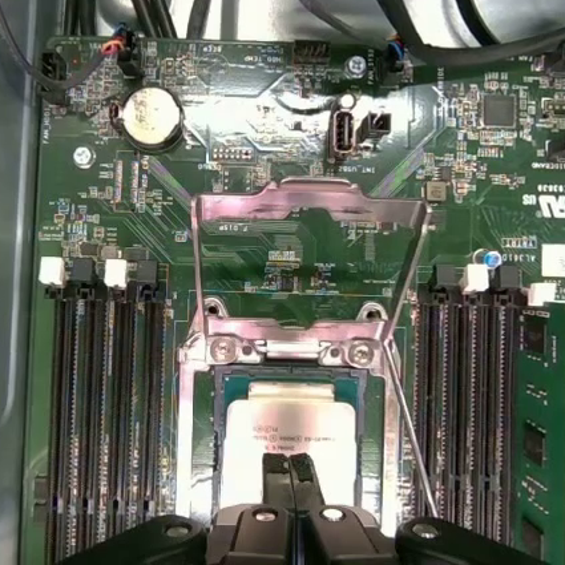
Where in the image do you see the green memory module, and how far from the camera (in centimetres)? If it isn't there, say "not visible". column 543, row 432, 16 cm
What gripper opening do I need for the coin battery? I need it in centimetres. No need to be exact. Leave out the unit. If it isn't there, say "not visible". 2
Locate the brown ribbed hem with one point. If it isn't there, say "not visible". not visible
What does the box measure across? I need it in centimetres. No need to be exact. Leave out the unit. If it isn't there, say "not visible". not visible
